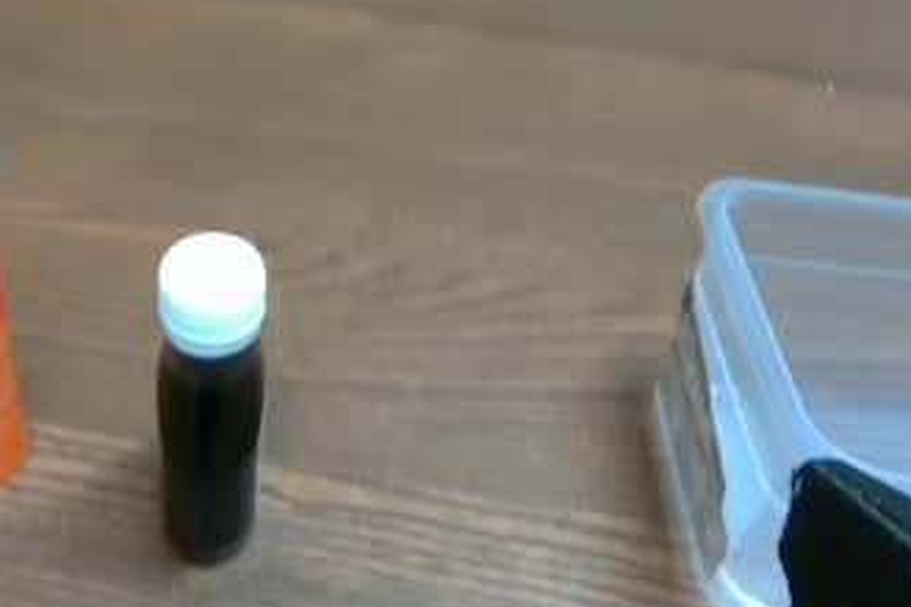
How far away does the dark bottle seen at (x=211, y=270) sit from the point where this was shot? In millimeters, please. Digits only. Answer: 248
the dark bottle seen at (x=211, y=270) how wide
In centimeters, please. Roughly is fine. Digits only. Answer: 3
